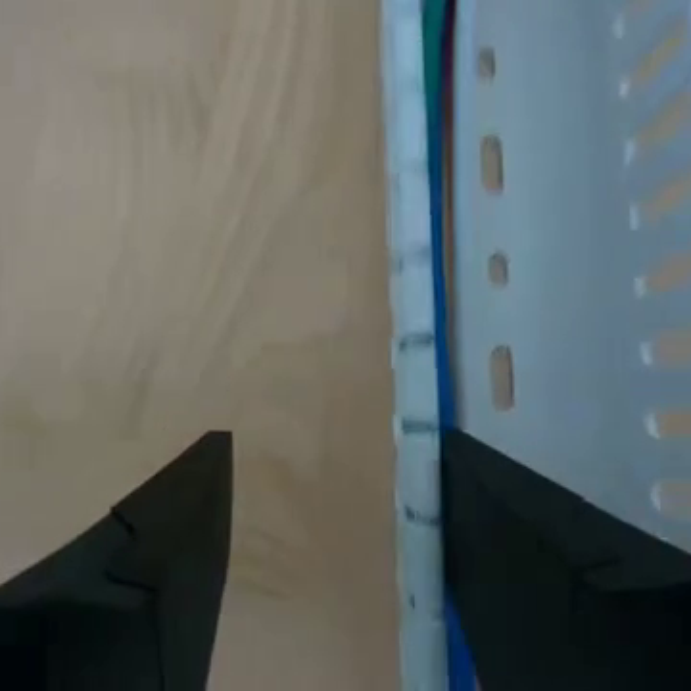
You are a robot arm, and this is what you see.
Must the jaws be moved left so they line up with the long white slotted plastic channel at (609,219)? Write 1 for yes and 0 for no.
0
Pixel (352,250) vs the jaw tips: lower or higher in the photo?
higher
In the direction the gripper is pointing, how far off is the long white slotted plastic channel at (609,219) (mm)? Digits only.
42
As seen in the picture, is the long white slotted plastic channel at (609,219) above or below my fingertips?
above
